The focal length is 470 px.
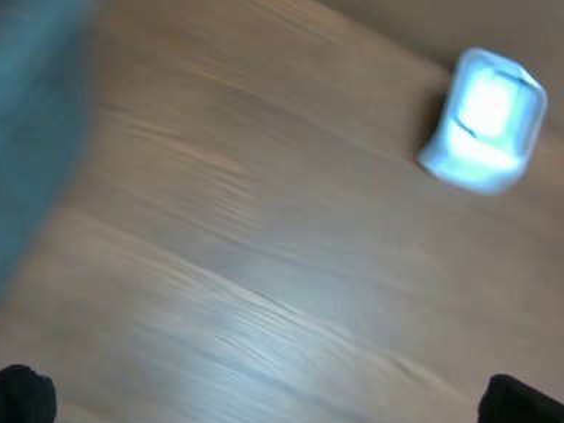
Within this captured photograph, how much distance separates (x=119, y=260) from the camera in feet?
1.494

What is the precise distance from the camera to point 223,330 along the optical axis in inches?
18.16

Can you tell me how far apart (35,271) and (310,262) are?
272 millimetres

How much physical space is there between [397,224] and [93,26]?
0.408m

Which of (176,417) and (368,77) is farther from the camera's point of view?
(368,77)

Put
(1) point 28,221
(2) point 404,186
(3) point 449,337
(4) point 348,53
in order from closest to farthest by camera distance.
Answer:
(1) point 28,221 < (3) point 449,337 < (2) point 404,186 < (4) point 348,53

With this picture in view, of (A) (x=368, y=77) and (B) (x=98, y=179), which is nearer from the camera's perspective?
(B) (x=98, y=179)

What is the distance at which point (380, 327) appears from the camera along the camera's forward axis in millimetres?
504

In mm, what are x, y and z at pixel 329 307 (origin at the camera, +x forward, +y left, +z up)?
(496, -49, -101)

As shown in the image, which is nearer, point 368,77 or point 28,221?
point 28,221

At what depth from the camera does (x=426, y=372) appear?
502mm

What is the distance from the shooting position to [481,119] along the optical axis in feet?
1.737

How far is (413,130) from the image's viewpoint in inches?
23.31

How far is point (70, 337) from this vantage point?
1.390 ft

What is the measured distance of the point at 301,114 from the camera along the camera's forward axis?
1.829 ft

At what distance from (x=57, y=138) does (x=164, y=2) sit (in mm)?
220

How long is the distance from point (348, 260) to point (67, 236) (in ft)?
0.950

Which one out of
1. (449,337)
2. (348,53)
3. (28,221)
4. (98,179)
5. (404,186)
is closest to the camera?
(28,221)

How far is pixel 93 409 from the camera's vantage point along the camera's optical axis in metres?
0.411

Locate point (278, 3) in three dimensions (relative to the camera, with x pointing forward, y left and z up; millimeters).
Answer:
(597, 5, 260)

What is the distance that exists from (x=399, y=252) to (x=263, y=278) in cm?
16.0

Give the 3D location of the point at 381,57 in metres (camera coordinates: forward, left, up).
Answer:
(0.614, -0.127, 0.196)

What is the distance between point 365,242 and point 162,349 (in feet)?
0.804
